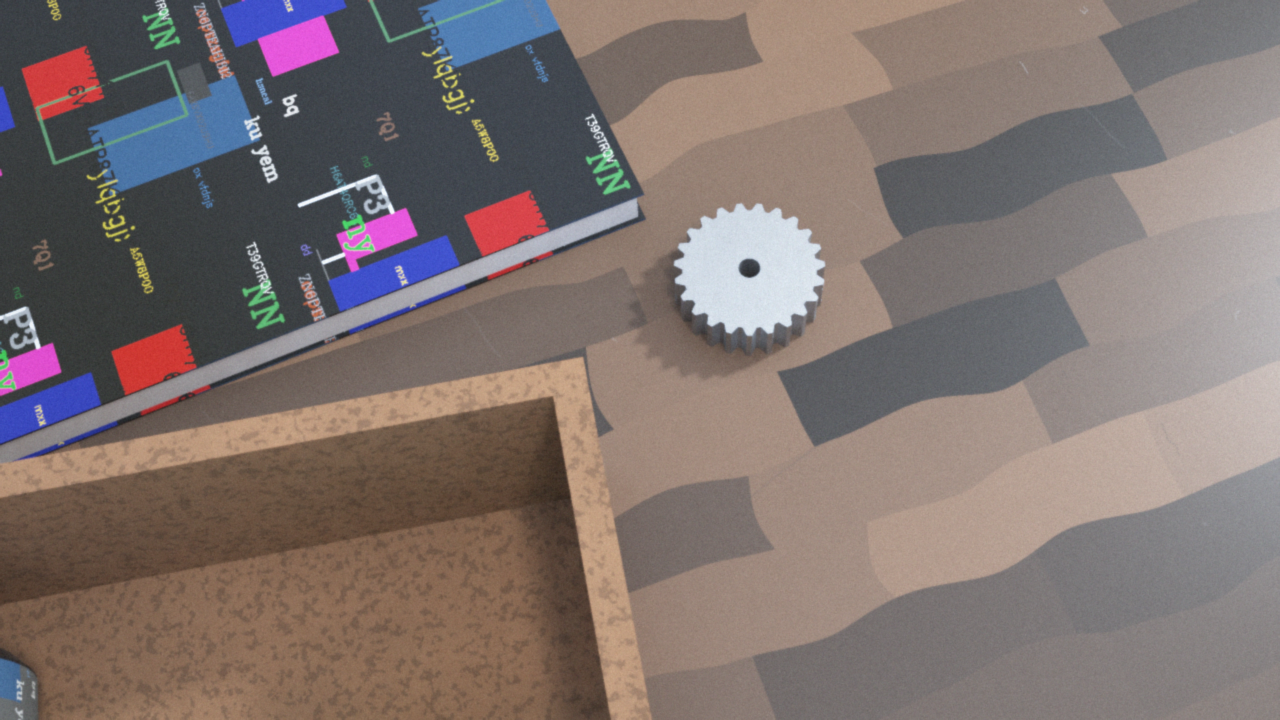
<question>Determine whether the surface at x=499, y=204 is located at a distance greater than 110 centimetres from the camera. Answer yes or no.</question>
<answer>no</answer>
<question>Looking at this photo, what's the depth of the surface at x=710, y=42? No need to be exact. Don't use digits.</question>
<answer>fifty-four centimetres</answer>
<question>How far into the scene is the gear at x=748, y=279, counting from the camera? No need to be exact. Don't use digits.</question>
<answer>forty-eight centimetres</answer>
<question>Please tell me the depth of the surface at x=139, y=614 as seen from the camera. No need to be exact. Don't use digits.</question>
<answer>forty-six centimetres</answer>
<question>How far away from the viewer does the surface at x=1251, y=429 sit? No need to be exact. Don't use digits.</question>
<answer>forty-seven centimetres</answer>
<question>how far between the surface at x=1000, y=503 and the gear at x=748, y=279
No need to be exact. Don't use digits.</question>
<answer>ten centimetres</answer>
